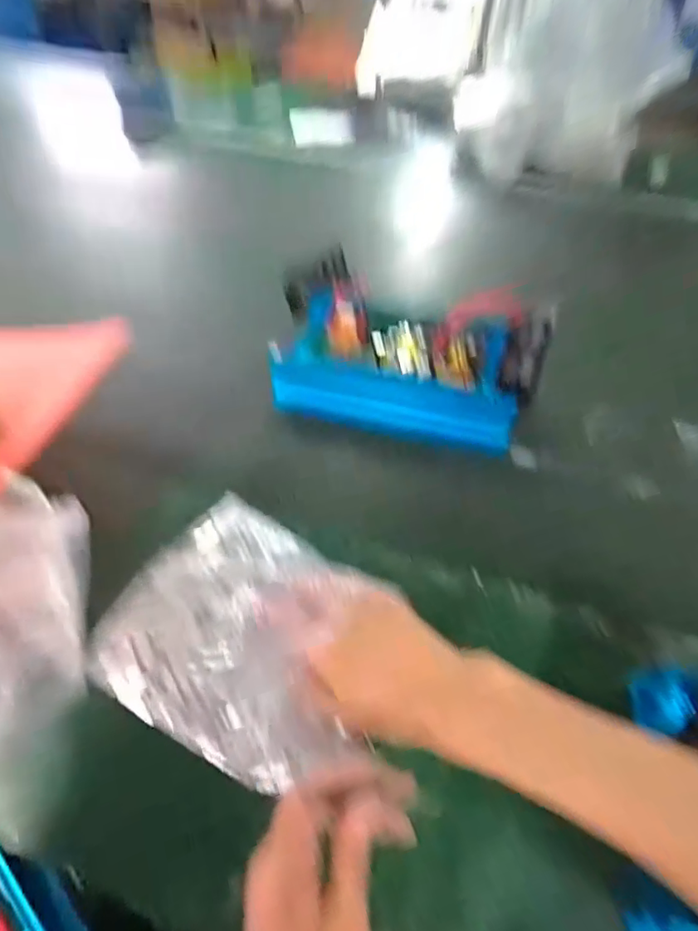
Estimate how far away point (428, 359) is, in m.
0.56
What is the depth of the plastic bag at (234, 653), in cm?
40.3
